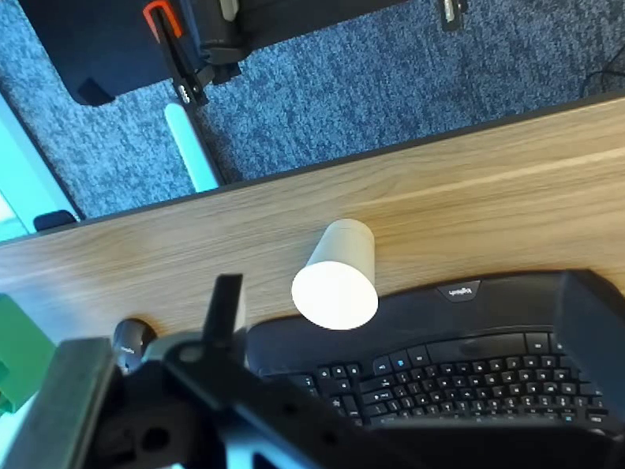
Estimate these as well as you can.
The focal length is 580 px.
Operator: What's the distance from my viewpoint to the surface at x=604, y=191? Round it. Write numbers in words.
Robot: fifty-eight centimetres
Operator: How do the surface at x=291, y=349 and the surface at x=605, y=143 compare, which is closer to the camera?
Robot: the surface at x=605, y=143
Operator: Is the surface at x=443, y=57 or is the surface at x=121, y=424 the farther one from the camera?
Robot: the surface at x=443, y=57
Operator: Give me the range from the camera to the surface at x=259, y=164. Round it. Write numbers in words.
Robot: one hundred fifty-two centimetres
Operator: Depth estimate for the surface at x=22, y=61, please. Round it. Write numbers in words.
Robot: one hundred forty-nine centimetres
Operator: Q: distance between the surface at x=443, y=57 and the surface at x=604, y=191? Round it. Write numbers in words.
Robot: eighty centimetres
